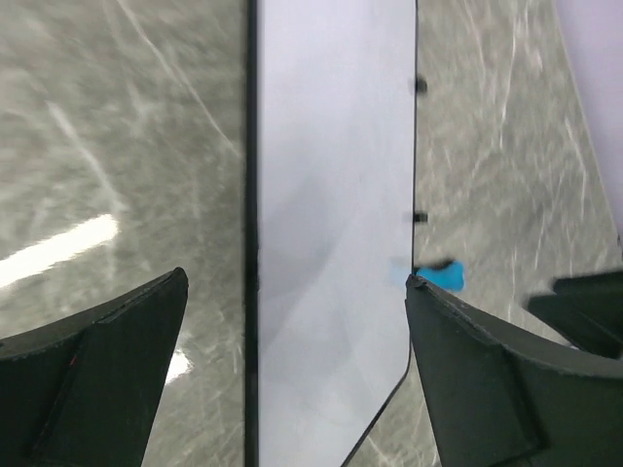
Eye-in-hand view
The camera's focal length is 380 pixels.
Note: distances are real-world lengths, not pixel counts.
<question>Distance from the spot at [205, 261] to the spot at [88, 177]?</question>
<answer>approx. 12.3 cm</answer>
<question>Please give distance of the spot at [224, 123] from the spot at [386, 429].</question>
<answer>approx. 38.7 cm</answer>
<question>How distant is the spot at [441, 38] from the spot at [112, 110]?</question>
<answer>approx. 38.2 cm</answer>
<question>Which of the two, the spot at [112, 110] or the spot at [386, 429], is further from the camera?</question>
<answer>the spot at [386, 429]</answer>
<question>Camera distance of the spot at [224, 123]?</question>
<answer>approx. 36.3 cm</answer>
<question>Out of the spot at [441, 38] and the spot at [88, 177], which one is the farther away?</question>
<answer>the spot at [441, 38]</answer>
